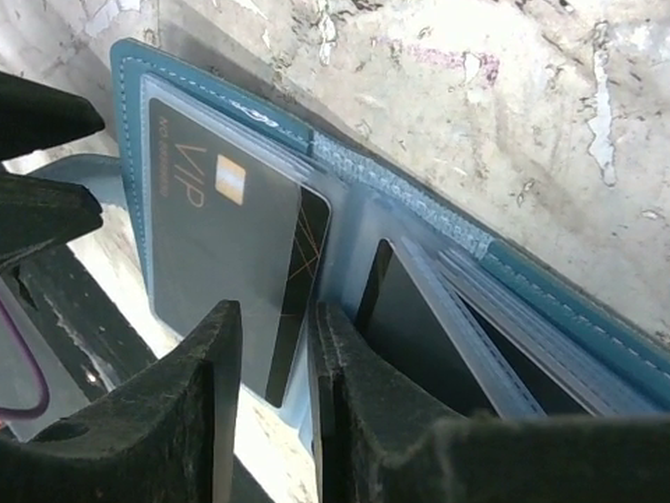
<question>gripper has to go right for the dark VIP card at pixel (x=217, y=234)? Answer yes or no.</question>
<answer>No</answer>
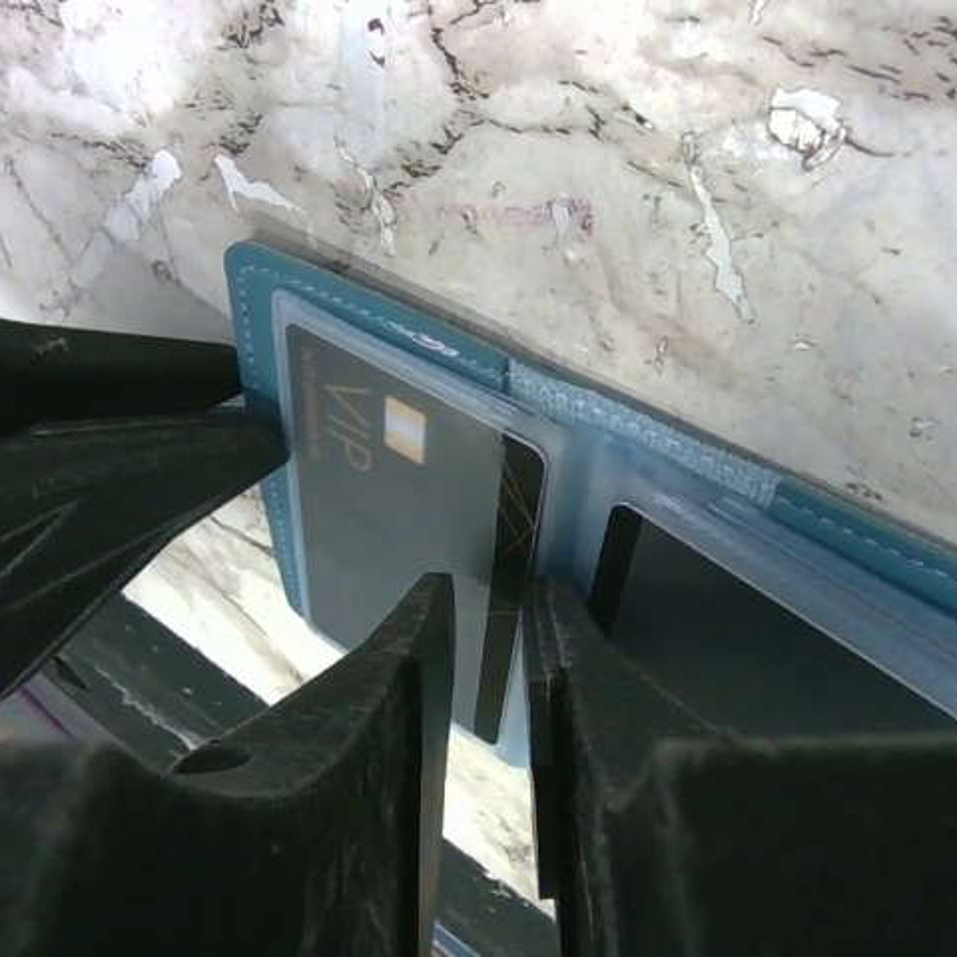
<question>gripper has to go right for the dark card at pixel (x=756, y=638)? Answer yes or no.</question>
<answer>Yes</answer>
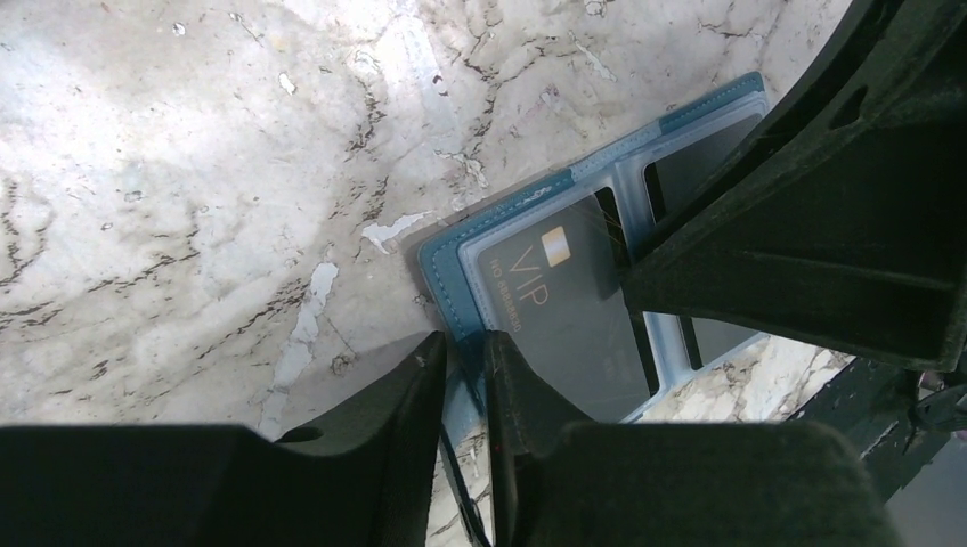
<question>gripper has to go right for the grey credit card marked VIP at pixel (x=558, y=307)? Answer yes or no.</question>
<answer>Yes</answer>
